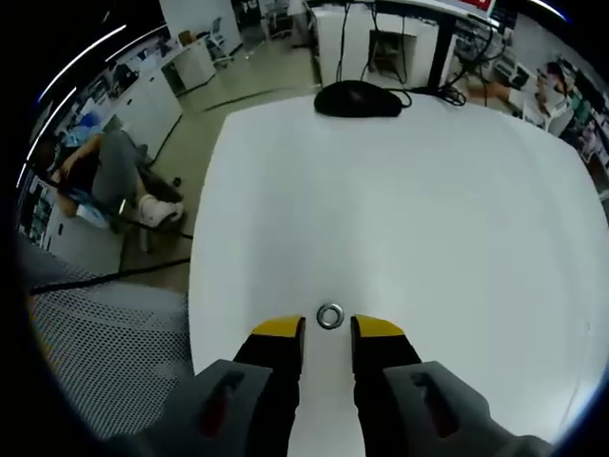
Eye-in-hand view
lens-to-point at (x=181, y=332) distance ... 5.5 in
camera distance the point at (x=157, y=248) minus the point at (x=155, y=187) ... 12.6 in
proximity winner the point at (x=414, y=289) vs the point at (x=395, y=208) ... The point at (x=414, y=289)
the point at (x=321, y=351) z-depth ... 5.0 in
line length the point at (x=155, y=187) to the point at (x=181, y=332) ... 35.7 in
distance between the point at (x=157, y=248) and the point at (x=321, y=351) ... 55.5 in
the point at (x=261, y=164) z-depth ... 8.0 in
